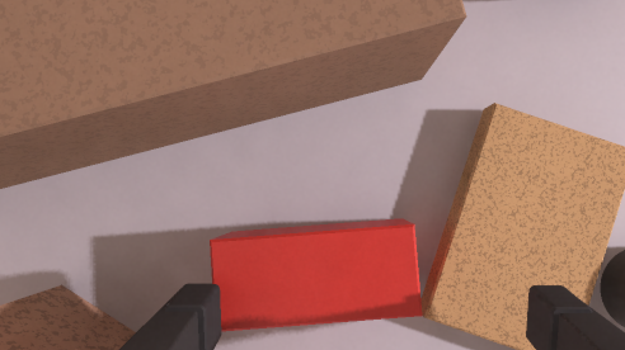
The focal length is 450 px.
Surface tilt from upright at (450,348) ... 90 deg
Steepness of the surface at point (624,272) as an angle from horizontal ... 89 deg
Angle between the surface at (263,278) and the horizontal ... 0 deg
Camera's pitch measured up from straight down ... 4 deg
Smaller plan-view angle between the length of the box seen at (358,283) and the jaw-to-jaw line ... 5 deg
